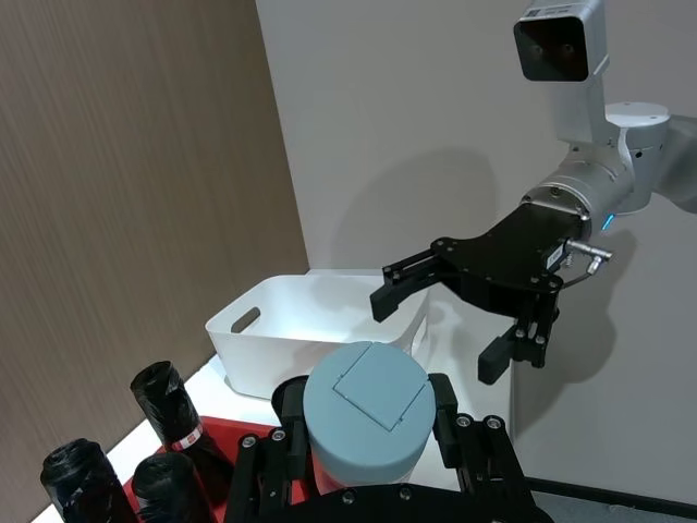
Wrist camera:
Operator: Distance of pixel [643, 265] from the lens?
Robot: About 861 millimetres
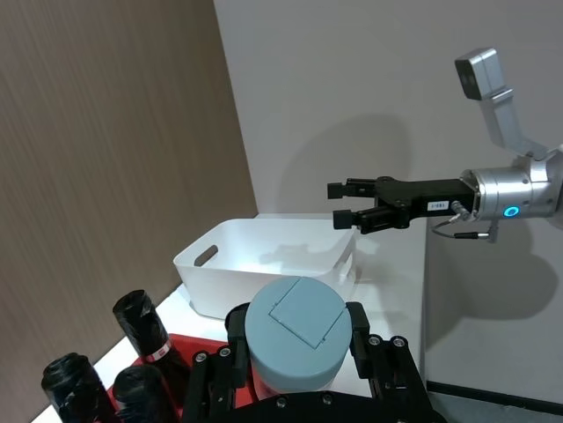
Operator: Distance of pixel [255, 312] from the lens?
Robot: About 164 millimetres
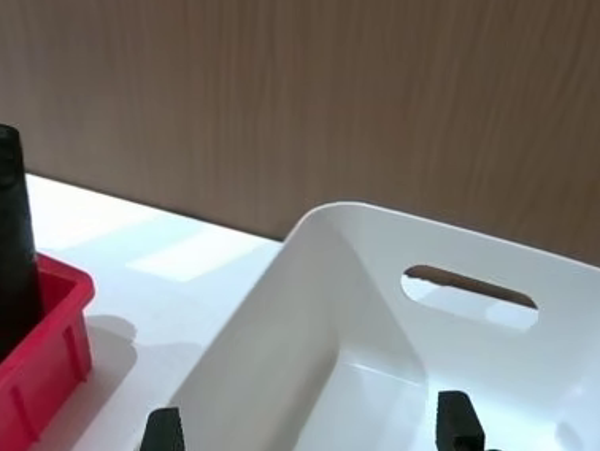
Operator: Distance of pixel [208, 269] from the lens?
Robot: About 488 millimetres
